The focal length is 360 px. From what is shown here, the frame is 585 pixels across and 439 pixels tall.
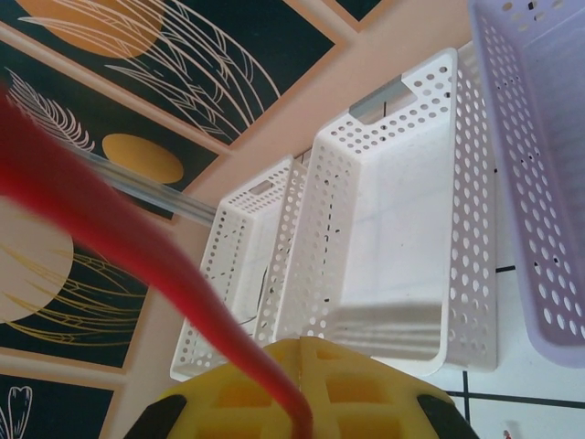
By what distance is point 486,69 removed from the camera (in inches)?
11.51

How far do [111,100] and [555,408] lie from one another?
730 mm

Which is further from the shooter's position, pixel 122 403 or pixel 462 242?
pixel 122 403

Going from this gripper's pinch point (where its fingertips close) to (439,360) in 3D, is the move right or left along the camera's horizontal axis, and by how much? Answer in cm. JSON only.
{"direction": "right", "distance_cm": 9.3}

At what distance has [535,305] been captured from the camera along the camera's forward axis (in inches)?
7.90

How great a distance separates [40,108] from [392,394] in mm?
839

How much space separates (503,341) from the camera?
282 millimetres

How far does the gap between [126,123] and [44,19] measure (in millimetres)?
211

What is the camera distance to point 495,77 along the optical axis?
295mm

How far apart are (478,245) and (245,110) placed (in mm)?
453

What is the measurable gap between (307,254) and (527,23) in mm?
324

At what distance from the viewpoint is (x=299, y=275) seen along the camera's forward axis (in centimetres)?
42.5

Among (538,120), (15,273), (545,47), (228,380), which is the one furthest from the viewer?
(15,273)

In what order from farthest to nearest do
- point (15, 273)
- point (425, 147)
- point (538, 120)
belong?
1. point (15, 273)
2. point (425, 147)
3. point (538, 120)

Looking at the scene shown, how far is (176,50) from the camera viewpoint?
1.738ft

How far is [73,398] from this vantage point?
0.684 metres

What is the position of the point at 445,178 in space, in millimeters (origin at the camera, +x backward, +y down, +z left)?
(-385, -48, -164)

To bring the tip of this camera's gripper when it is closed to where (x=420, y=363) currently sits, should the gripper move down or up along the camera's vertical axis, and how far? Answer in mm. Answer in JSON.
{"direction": "down", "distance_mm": 60}

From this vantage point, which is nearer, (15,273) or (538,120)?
(538,120)

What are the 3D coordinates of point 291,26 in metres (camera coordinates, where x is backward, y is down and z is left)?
(-0.469, -0.258, 0.001)

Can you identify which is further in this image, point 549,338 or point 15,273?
point 15,273

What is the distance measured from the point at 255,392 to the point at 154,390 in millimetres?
805

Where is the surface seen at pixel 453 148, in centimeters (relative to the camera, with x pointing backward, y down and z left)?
(-28.9, -6.0, -13.0)

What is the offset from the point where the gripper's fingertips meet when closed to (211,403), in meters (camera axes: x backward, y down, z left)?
(0.031, -0.003, 0.016)

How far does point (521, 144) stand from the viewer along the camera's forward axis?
0.277 meters

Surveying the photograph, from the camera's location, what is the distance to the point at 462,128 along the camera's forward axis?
310mm

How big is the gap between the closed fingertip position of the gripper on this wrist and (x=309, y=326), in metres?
0.335
